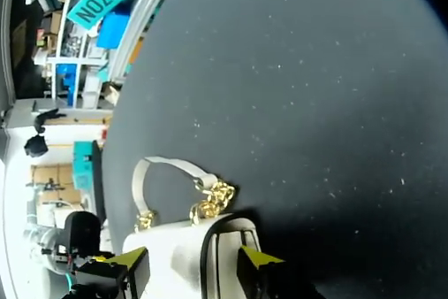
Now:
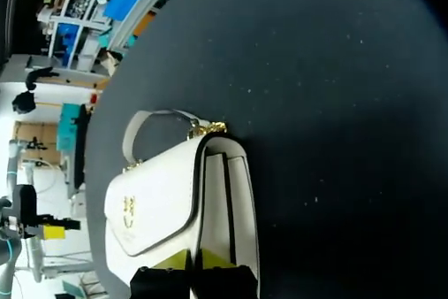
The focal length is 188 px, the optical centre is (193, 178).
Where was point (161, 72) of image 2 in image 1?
[166, 82]
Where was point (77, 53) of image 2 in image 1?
[80, 91]
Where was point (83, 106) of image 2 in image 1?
[95, 142]
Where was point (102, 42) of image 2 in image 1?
[103, 77]
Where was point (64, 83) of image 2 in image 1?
[73, 123]
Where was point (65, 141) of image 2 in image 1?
[82, 180]
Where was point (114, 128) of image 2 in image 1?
[127, 156]
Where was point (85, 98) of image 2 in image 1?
[96, 134]
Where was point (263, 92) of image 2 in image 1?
[299, 66]
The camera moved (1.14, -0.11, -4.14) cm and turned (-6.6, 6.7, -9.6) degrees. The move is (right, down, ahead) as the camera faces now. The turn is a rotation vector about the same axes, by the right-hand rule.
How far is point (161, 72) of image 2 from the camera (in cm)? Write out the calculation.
Same point in image 1: (166, 82)
Lens distortion: too large to triangulate
Depth by eye ≈ 24.7 cm
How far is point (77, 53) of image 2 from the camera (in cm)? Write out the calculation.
Same point in image 1: (80, 91)
Lens distortion: too large to triangulate
Depth by eye ≈ 248.9 cm
